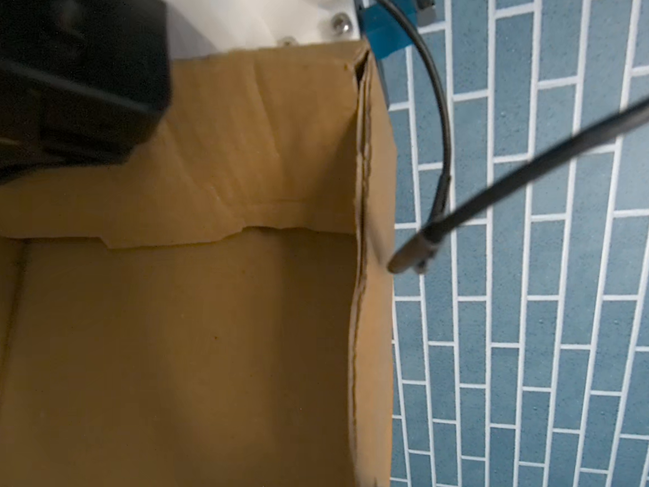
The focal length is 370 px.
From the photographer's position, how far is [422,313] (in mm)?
490

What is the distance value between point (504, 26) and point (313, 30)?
0.351m

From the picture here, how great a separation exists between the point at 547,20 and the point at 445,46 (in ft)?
0.311

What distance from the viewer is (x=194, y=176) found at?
126mm

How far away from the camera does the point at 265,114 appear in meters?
0.106

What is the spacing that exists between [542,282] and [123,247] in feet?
1.423

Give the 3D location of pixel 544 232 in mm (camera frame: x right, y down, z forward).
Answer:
(252, -11, 411)

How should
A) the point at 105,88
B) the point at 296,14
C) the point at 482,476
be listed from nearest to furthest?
the point at 105,88
the point at 296,14
the point at 482,476

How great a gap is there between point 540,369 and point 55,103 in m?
0.533

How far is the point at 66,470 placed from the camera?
0.150m

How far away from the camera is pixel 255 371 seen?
13.6cm

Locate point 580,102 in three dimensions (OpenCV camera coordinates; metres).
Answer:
(0.256, -0.130, 0.371)

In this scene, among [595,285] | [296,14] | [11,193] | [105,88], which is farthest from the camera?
[595,285]

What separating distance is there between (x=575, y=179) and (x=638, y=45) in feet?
0.385

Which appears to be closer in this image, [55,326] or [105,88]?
[105,88]

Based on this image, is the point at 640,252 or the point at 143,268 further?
the point at 640,252

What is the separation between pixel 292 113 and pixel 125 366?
0.380 feet

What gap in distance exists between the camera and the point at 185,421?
140mm

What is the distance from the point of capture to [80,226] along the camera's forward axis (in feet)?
0.514

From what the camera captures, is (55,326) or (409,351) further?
(409,351)

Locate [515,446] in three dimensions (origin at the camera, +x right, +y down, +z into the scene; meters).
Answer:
(0.279, 0.276, 0.494)

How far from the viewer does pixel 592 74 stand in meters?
0.363

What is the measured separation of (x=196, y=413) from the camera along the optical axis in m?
0.139
